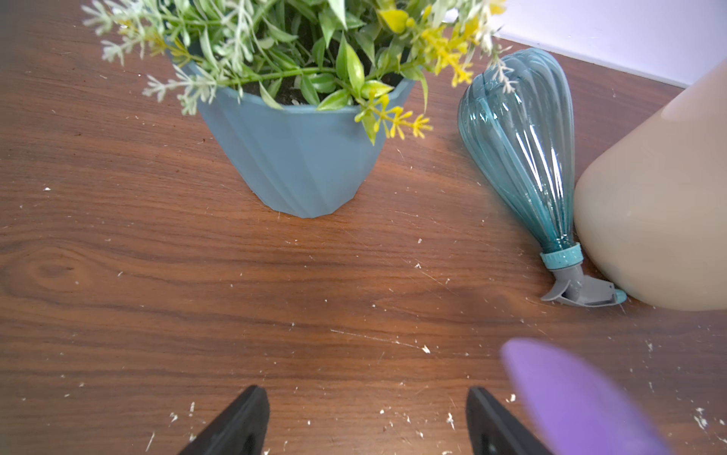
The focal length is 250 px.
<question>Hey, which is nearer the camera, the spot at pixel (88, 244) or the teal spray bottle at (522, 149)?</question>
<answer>the spot at pixel (88, 244)</answer>
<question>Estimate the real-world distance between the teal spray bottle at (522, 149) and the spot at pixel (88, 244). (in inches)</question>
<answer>13.8 inches</answer>
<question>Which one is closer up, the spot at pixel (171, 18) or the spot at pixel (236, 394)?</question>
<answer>the spot at pixel (171, 18)</answer>
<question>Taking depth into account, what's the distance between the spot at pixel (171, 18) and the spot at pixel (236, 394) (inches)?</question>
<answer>7.4 inches</answer>
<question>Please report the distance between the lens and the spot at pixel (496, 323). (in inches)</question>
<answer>8.9 inches</answer>
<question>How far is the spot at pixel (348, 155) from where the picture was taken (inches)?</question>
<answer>5.7 inches</answer>
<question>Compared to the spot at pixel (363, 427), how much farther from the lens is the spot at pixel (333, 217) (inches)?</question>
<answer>1.9 inches</answer>
